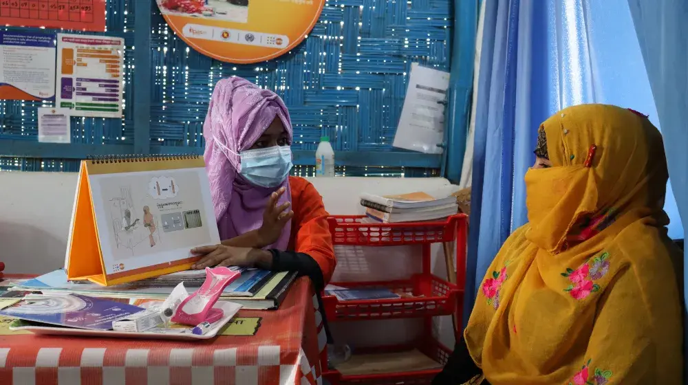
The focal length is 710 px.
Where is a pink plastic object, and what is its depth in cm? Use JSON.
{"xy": [205, 298], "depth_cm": 121.7}
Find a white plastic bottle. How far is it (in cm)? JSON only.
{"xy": [325, 159], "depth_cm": 229.0}
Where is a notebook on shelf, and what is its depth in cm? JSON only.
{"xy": [411, 199], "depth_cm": 206.5}
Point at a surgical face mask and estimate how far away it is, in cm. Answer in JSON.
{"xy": [266, 166], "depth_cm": 175.8}
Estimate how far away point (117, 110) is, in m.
2.226
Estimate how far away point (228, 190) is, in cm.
177.0
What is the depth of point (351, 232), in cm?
205.8
